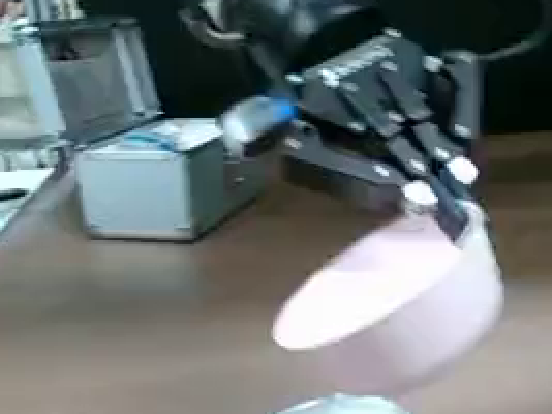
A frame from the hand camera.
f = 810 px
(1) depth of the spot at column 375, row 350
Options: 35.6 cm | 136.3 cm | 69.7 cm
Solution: 35.6 cm
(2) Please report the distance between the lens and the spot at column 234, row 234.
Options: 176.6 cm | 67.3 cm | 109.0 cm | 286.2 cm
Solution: 109.0 cm
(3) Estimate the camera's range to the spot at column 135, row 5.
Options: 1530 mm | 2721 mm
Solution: 1530 mm
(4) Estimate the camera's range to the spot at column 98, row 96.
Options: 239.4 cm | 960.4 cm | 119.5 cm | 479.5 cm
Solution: 119.5 cm
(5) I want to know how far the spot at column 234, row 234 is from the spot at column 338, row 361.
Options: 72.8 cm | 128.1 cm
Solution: 72.8 cm
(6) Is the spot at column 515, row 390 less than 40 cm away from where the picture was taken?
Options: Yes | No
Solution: No
